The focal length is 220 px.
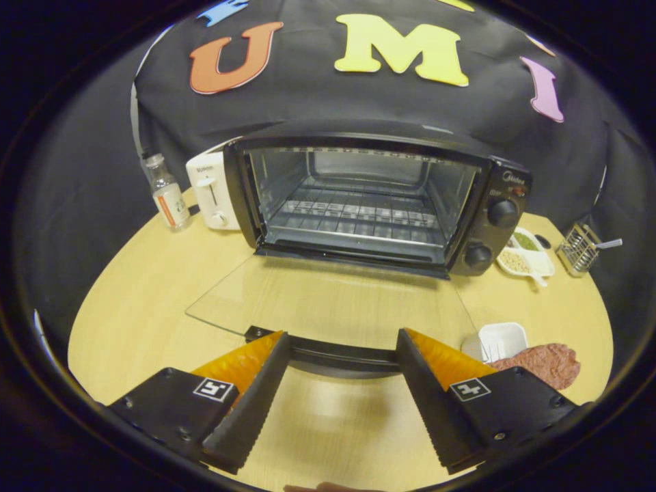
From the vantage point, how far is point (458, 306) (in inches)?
10.03

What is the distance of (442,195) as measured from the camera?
306 mm

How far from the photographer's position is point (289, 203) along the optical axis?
36.7 cm

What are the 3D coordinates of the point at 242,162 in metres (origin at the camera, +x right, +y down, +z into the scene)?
(-0.105, -0.115, 0.233)

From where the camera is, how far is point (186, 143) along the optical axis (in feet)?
1.82

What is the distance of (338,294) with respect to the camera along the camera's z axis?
288mm

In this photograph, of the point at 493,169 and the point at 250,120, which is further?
the point at 250,120

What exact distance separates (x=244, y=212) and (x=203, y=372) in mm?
235

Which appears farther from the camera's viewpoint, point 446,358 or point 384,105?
point 384,105

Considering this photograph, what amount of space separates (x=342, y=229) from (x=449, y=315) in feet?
0.70

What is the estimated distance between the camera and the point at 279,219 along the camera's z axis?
33.8 centimetres

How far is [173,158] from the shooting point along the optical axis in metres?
0.59

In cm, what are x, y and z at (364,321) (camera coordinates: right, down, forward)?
(4.4, 10.7, 25.4)

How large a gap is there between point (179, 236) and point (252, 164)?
31.0 cm

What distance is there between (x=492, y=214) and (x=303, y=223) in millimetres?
268

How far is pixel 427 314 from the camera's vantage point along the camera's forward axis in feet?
0.83

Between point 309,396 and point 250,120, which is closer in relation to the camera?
point 309,396
